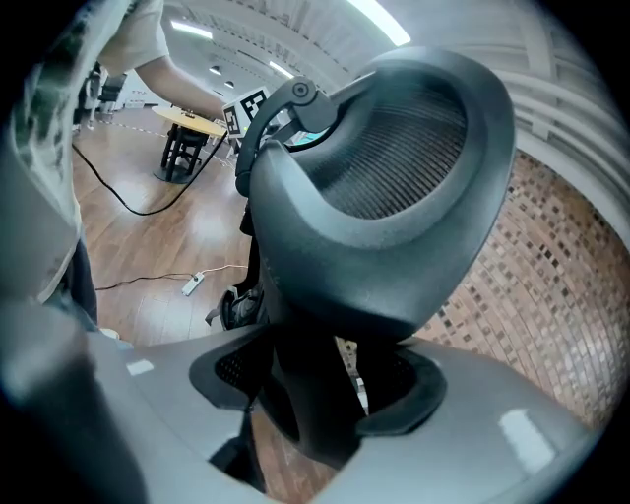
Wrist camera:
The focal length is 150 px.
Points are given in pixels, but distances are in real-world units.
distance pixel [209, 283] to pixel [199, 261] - 0.23 m.
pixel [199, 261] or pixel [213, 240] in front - Pixel [199, 261].
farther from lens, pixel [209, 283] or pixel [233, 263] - Pixel [233, 263].
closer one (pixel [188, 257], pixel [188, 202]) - Pixel [188, 257].
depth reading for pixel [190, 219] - 1.23 m.
